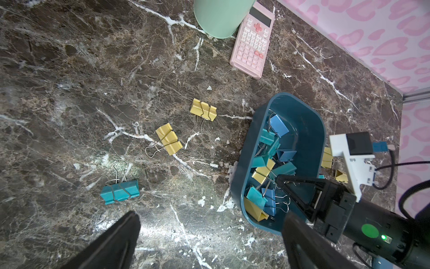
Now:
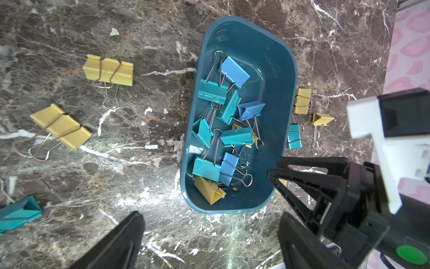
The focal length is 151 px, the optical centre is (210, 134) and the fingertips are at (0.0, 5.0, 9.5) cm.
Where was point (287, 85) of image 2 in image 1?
[317, 141]
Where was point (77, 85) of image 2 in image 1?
[182, 114]
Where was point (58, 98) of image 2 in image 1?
[170, 120]
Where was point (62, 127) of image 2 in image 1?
[170, 138]
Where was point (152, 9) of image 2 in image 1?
[232, 79]
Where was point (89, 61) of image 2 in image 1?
[194, 102]
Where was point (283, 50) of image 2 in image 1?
[316, 117]
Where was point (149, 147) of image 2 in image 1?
[212, 165]
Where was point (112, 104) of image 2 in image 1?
[197, 130]
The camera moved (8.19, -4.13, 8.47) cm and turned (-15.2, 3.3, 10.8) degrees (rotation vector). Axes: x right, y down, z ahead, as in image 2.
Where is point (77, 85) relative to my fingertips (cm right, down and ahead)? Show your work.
Same point in image 1: (182, 114)
Lens distortion: small
With the camera's turn undone = (182, 114) rotated by (15.2, -3.3, -10.8) degrees = (163, 78)
Disparity in x = 163 - 77 = 86 px
Pixels from centre = 163 - 210 = -47 px
Depth = (focal length * move right - pixels from centre * move ahead) / disparity = (151 * 8.19 - (-47) * 8.47) / 86 = (1236.69 - (-398.09)) / 86 = 1634.78 / 86 = 19.0 cm
Right of the camera ~ -16.7 cm
Down from the camera ~ -5.8 cm
Offset = (right, down, depth) - fingertips = (-16.7, -5.8, 19.0) - (0.0, 5.0, 9.5) = (-16.7, -10.8, 9.5) cm
Is that point where the fingertips would close? no
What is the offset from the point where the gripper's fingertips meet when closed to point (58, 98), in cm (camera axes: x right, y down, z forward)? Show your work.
Same point in image 1: (170, 120)
Lens distortion: small
With the camera's turn undone = (170, 120) rotated by (15.2, -3.3, -10.8) degrees = (152, 87)
Disparity in x = 152 - 58 = 94 px
Pixels from centre = 152 - 210 = -58 px
Depth = (focal length * move right - pixels from centre * move ahead) / disparity = (151 * 8.19 - (-58) * 8.47) / 94 = (1236.69 - (-491.26)) / 94 = 1727.95 / 94 = 18.4 cm
Right of the camera ~ -18.6 cm
Down from the camera ~ -4.1 cm
Offset = (right, down, depth) - fingertips = (-18.6, -4.1, 18.4) - (0.0, 5.0, 9.5) = (-18.6, -9.1, 8.9) cm
Is that point where the fingertips would close? no
